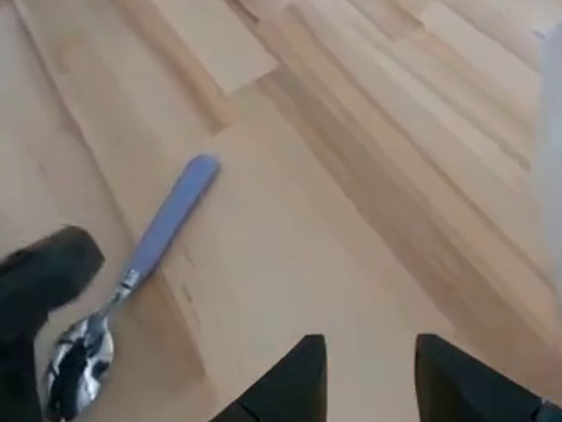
### gripper-frame offset to the iridescent spoon near column 84, row 355? No need to be exact. Don't use digits.
Left: thirteen centimetres, down: eight centimetres, forward: fourteen centimetres

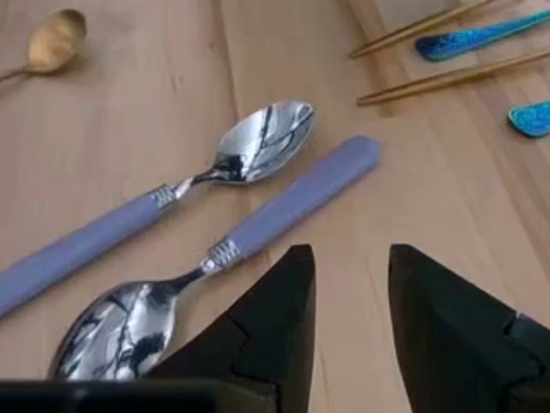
### gripper-frame offset to the gold spoon near column 60, row 31? No need to be exact. Don't use digits.
Left: fourteen centimetres, up: two centimetres, forward: twenty-one centimetres

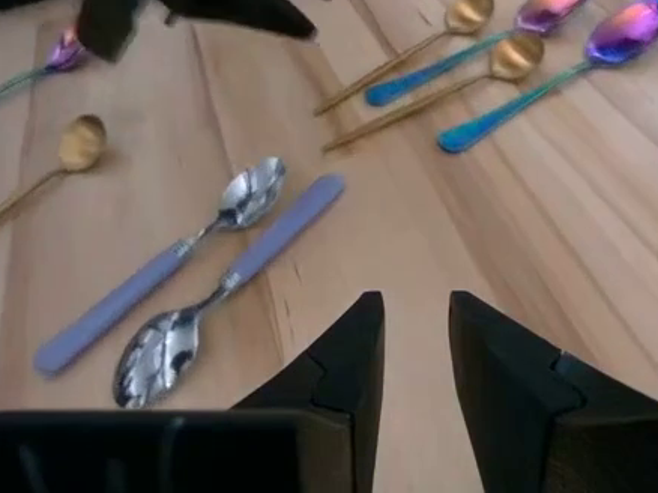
### gripper-frame offset to the lavender handle near column 65, row 347? No need to be exact. Don't use digits.
Left: seventeen centimetres, down: nine centimetres, forward: eleven centimetres

